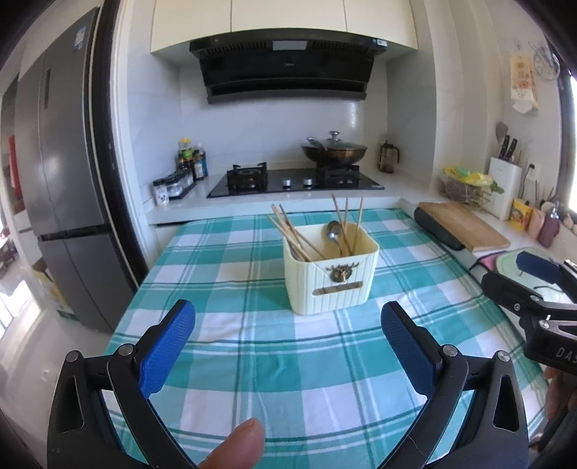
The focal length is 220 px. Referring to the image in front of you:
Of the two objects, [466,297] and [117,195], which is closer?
[466,297]

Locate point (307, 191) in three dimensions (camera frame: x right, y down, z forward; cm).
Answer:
(8.5, -19.1, 87.3)

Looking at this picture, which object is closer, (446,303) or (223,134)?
(446,303)

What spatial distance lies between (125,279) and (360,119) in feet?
5.050

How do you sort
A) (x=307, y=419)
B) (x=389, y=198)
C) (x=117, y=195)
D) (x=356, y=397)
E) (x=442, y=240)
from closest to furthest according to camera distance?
1. (x=307, y=419)
2. (x=356, y=397)
3. (x=442, y=240)
4. (x=117, y=195)
5. (x=389, y=198)

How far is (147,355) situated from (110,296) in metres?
1.229

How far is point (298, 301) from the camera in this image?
0.390m

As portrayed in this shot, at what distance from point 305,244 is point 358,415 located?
1.083 ft

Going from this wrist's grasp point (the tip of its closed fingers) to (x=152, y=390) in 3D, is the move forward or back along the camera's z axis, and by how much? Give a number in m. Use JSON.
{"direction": "back", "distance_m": 0.069}

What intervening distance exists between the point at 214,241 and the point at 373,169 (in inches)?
41.63

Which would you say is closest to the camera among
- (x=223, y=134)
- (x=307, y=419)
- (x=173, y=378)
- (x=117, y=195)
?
(x=307, y=419)

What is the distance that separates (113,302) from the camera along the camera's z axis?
90.2 cm

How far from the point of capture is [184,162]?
3.480 feet

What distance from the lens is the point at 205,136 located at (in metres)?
1.150

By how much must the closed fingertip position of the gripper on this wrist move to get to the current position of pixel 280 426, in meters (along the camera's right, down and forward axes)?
(-0.008, 0.216, 0.090)

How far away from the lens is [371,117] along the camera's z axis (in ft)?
3.782

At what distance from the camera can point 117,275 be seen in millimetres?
818

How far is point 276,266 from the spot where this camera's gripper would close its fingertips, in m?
0.419

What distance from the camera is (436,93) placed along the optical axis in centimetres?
65.8

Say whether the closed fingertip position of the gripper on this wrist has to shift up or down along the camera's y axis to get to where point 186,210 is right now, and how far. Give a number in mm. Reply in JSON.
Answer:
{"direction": "up", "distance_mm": 143}

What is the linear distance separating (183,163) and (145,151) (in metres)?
0.326

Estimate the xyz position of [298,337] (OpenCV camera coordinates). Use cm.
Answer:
(2.0, 17.1, 36.0)

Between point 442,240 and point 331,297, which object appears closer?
point 331,297

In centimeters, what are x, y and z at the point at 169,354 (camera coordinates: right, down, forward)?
(-5.2, 5.1, 8.0)

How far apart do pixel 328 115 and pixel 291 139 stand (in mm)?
267

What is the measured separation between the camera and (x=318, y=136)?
3.963 feet

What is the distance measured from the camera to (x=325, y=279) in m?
0.365
